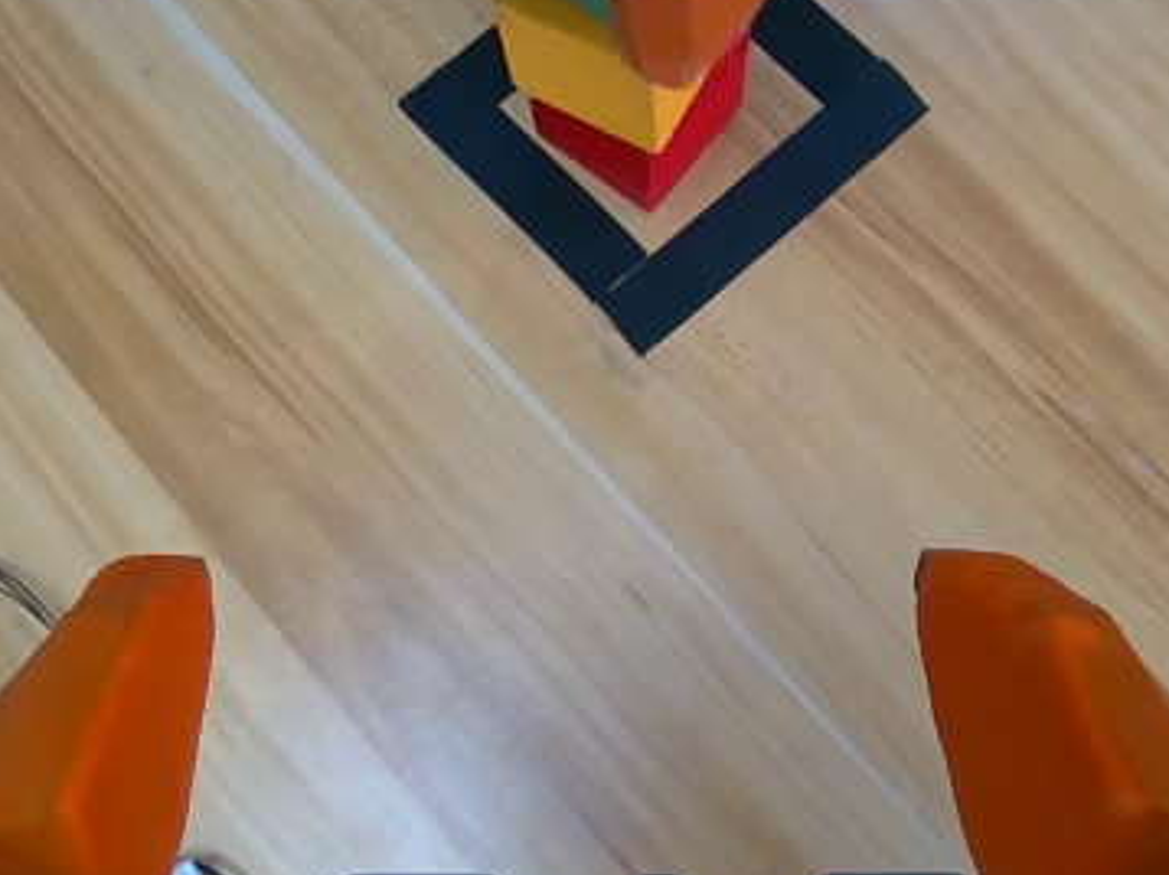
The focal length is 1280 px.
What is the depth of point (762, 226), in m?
0.341
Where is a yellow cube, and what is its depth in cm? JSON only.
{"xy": [569, 60], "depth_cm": 28.5}
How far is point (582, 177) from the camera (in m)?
0.349
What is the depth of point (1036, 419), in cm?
32.4
